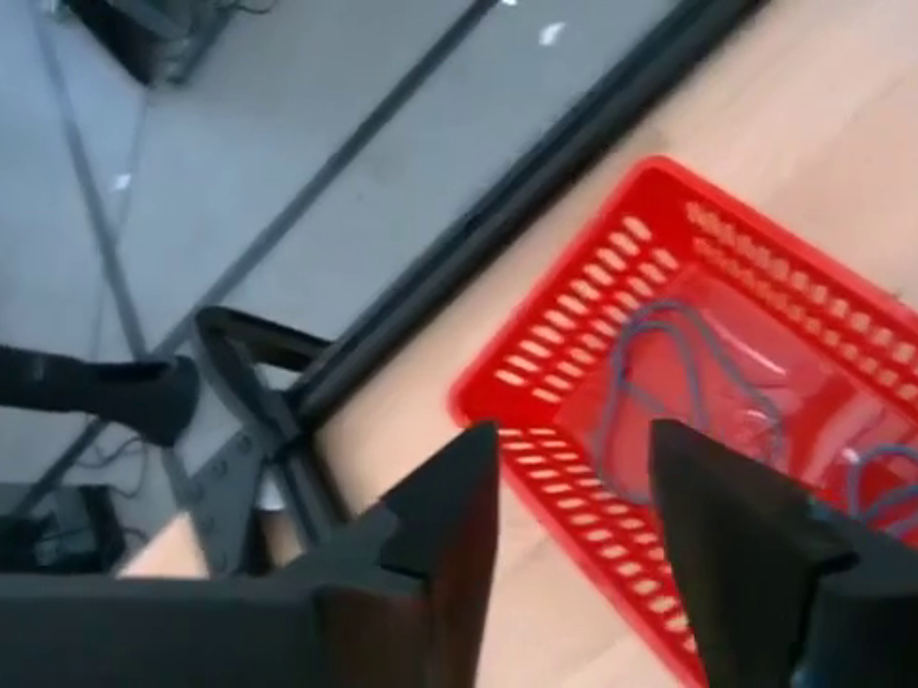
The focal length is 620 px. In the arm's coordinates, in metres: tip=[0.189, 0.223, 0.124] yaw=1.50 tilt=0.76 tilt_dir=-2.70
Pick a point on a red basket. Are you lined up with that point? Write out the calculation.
Red basket: at (874, 381)
Going straight down, the gripper lands at: (700, 498)
Error right in the image ≈ 0.061 m
Error up in the image ≈ 0.034 m
Image right, in the arm's axes = (cos(yaw), sin(yaw)) = (cos(1.50), sin(1.50)) = (0.071, 0.997)
Image up, in the arm's axes = (-sin(yaw), cos(yaw)) = (-0.997, 0.071)
Move = error right × image right + error up × image up = 0.061 × (0.071, 0.997) + 0.034 × (-0.997, 0.071) = (-0.030, 0.063) m
New position = tip + move = (0.189, 0.223) + (-0.030, 0.063) = (0.159, 0.286) m
Distance to move = √((-0.030)² + 0.063²) = 0.070 m
Lined up (within 0.02 m)? 0.070 ≥ 0.02, so no
